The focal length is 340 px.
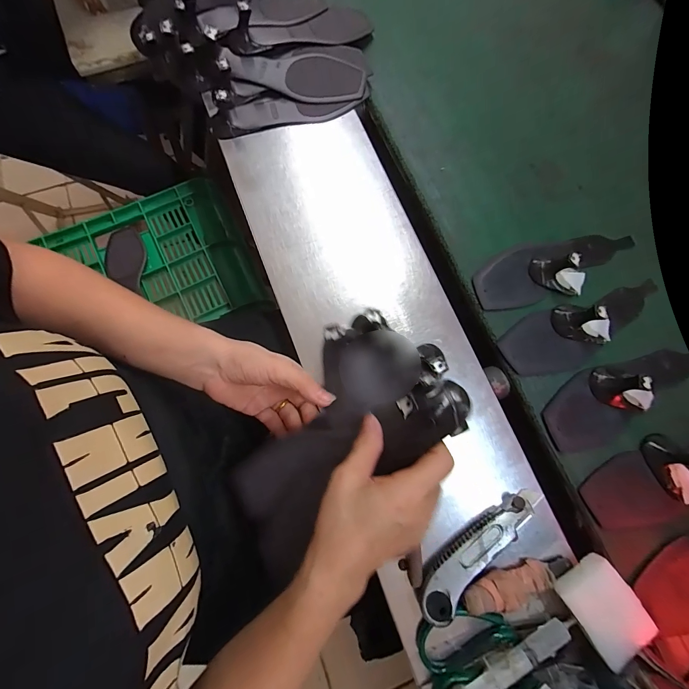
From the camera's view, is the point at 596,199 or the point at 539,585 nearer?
the point at 539,585

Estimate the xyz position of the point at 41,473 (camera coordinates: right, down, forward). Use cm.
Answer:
(-16.4, 7.0, 18.6)

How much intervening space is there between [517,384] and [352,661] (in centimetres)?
111.4

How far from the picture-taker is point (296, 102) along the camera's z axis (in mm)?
485

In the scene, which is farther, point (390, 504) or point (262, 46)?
point (262, 46)

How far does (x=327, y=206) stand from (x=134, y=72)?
0.605m

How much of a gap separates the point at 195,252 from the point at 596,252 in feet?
2.208

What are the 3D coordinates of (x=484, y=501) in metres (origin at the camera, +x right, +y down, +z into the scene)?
(0.152, 0.171, 0.372)

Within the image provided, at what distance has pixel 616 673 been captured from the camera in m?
0.295

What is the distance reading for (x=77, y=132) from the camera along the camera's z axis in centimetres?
73.7

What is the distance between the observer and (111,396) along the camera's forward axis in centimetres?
23.2

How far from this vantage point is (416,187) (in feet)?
1.590

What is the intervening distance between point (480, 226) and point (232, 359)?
37.9 centimetres

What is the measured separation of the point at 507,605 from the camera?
1.049ft

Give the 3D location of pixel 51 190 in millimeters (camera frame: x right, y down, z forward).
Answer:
(-1168, -616, 1367)

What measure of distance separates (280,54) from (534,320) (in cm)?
51.3

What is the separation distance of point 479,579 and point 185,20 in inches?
30.68

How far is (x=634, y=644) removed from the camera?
11.92 inches

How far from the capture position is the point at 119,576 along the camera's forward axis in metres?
0.191

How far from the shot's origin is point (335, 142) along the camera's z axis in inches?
18.51

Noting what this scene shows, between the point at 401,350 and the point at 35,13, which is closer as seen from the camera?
the point at 401,350

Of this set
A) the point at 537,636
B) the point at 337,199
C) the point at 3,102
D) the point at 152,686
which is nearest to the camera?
the point at 152,686

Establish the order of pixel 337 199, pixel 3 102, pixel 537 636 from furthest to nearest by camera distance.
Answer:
pixel 3 102
pixel 337 199
pixel 537 636
